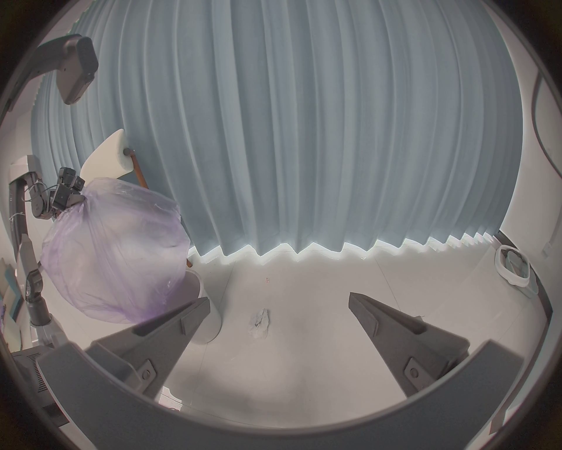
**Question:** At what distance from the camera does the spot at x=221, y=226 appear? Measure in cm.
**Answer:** approx. 83.5 cm

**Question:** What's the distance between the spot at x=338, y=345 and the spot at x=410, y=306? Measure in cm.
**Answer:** approx. 42.3 cm

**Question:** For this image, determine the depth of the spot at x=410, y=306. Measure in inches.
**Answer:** approx. 21.4 in

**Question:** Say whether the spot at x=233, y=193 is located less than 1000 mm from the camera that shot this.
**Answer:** yep

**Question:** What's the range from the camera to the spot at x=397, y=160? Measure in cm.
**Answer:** approx. 55.6 cm

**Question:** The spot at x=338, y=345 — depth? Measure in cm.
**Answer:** approx. 47.1 cm

